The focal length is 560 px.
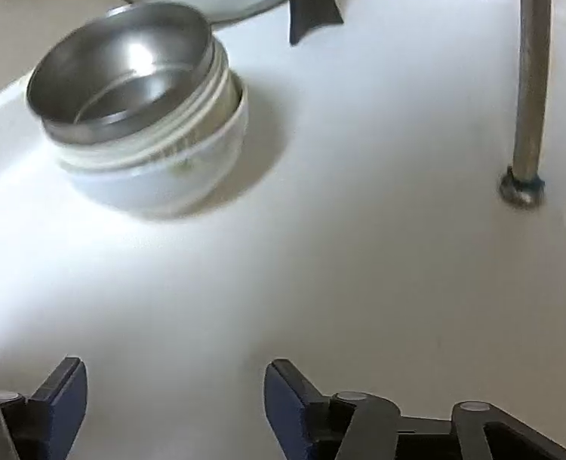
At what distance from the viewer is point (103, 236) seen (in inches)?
14.15

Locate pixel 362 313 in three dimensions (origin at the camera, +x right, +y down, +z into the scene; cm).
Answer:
(4.2, 4.3, 28.9)

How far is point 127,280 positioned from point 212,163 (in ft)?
0.287

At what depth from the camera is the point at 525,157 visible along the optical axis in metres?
0.306

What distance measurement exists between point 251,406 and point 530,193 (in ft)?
0.671

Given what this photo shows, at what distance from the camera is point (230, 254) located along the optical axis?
0.332 meters

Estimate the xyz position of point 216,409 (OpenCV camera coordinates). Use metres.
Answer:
(-0.030, 0.086, 0.260)

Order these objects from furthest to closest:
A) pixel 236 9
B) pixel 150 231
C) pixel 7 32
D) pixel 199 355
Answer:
pixel 236 9, pixel 7 32, pixel 150 231, pixel 199 355

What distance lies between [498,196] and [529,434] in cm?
27.4

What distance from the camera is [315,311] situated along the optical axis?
0.294 meters

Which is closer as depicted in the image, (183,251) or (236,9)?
(183,251)

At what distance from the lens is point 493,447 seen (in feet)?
0.273

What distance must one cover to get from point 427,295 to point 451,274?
0.065ft

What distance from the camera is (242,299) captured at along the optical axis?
30.7 cm

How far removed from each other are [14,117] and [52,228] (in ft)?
0.399

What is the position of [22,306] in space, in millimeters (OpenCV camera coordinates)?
(-161, 48, 324)

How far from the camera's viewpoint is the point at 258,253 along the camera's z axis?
32.9cm

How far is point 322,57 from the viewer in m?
0.483

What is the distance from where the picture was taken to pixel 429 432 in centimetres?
8.9

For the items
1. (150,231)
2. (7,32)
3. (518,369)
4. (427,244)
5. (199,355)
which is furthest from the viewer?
(7,32)

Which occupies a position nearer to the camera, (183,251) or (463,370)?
(463,370)

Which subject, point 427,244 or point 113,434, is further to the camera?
point 427,244

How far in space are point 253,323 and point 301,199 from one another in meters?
0.097
